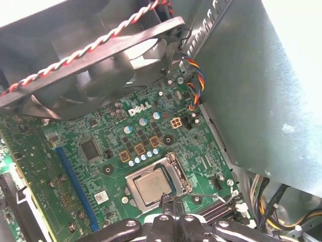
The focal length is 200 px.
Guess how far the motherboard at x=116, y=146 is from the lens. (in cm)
Depth: 22.6 cm.
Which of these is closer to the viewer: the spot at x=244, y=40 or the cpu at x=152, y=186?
The spot at x=244, y=40, by the look of it.
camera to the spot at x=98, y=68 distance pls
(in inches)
Somewhere near 4.4 in.
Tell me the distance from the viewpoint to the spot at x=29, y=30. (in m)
It's roughly 0.079 m from the lens.
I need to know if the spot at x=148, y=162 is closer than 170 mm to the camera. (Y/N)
N
